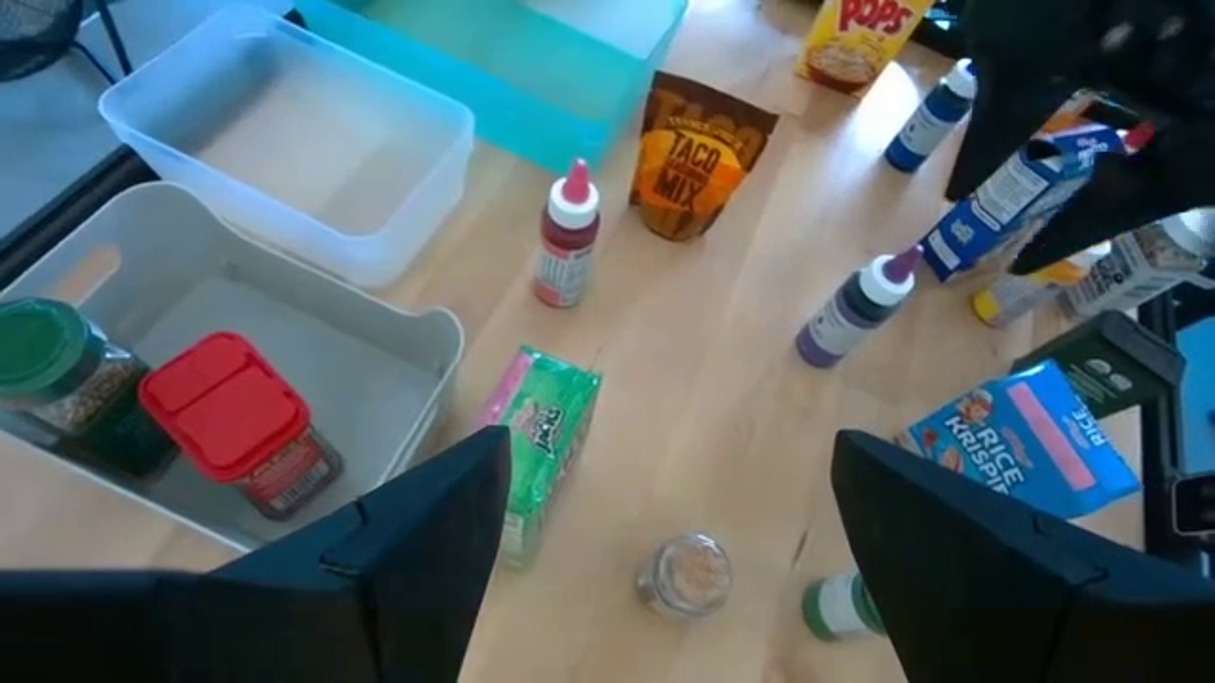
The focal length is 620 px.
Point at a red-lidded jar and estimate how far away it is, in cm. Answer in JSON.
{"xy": [240, 418], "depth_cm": 26.7}
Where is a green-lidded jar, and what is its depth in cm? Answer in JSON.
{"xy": [69, 380], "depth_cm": 24.1}
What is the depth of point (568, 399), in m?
0.26
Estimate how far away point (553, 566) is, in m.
0.34
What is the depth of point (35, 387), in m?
0.23
